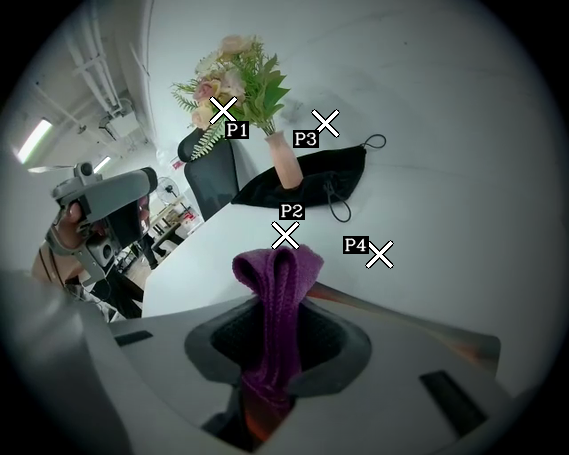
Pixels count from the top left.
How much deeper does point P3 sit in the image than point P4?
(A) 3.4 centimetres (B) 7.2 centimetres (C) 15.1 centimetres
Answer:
C
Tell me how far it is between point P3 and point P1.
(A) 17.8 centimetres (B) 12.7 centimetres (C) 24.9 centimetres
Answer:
C
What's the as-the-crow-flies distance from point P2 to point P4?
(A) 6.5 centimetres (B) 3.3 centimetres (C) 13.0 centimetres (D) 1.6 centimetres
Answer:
C
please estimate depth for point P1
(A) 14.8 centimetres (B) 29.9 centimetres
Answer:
A
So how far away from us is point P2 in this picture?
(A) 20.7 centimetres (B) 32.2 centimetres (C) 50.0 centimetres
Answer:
A
